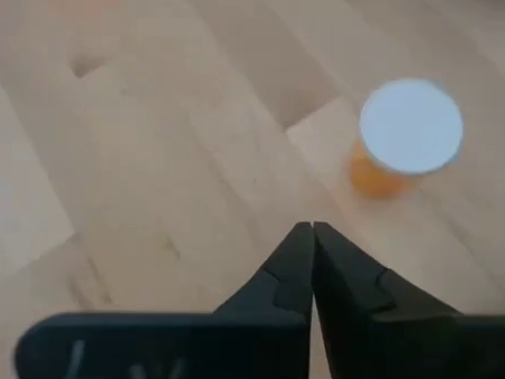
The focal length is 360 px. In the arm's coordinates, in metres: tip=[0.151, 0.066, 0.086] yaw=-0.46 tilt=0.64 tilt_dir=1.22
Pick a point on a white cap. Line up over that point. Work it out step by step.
White cap: pixel (410, 115)
Where the gripper would land: (312, 263)
Error right in the picture ~ 0.045 m
Error up in the picture ~ 0.062 m
Picture right, in the arm's axes = (cos(yaw), sin(yaw)) = (cos(-0.46), sin(-0.46)) = (0.896, -0.444)
Picture up, in the arm's axes = (-sin(yaw), cos(yaw)) = (0.444, 0.896)
Move = error right * picture right + error up * picture up = 0.045 * (0.896, -0.444) + 0.062 * (0.444, 0.896) = (0.068, 0.036) m
Target = tip + move = (0.151, 0.066) + (0.068, 0.036) = (0.219, 0.102) m
Distance to move = sqrt(0.068**2 + 0.036**2) = 0.077 m
Lined up to begin with (within 0.02 m)? 0.077 >= 0.02, so no
